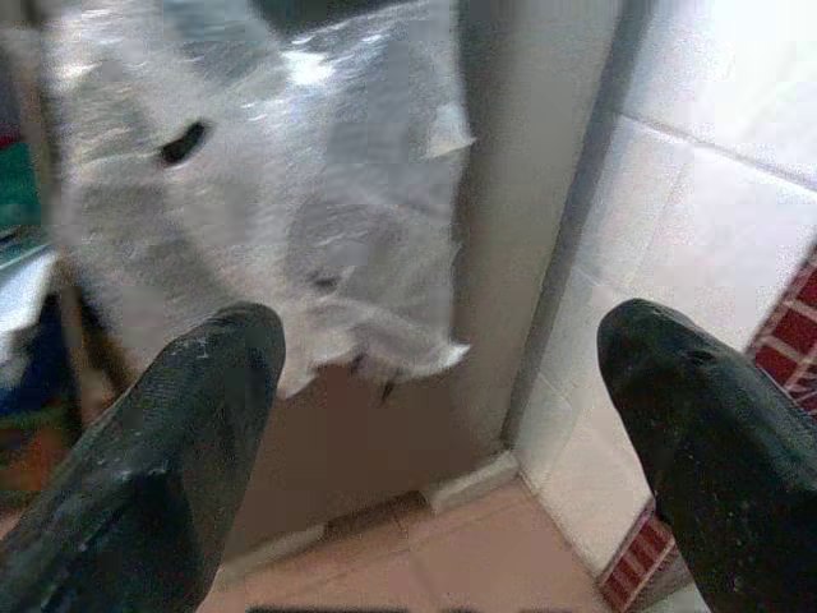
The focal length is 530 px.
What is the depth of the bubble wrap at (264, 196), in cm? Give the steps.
Physical size ≈ 34.0 cm
Edge pixels: (60, 196), (452, 196)
Size in the image = 452 - 60 = 392 px
Distance from the camera = focal length · physical size / size in the image = 530 · 34.0 / 392 = 46.0 cm
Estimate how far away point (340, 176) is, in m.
0.429
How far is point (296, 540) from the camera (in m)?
0.860
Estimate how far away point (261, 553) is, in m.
0.830
